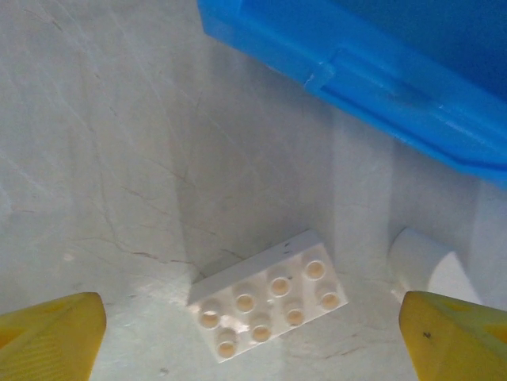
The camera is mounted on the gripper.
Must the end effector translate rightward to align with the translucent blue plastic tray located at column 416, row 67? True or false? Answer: True
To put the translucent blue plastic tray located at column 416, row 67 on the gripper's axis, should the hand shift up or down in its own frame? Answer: Shift up.
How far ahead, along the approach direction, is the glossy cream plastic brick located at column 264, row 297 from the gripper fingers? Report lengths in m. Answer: Estimated 0.030 m.
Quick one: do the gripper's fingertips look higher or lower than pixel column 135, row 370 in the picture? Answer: The gripper's fingertips are higher in the picture.
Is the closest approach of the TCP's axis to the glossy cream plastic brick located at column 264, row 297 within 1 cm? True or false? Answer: False
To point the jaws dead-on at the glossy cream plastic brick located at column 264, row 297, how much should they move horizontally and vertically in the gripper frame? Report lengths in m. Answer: Shift 0.006 m to the right and 0.025 m down.
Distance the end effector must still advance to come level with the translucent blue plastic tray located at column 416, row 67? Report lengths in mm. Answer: 22 mm in the pointing direction.
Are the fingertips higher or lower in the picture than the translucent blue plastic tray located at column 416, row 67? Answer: In the picture, the fingertips appear lower than the translucent blue plastic tray located at column 416, row 67.
